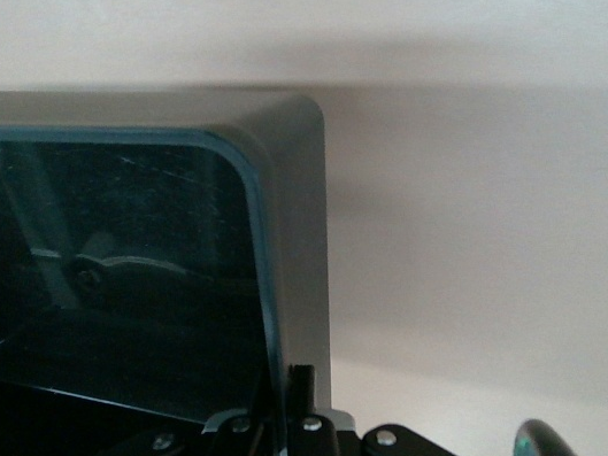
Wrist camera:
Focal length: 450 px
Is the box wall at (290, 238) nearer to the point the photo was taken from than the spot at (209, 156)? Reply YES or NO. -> YES
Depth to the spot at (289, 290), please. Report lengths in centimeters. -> 14.4
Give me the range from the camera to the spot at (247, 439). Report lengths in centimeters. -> 11.2
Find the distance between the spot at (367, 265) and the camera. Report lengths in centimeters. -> 40.6
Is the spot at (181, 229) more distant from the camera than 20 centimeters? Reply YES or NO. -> YES
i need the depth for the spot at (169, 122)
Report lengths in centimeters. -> 13.1
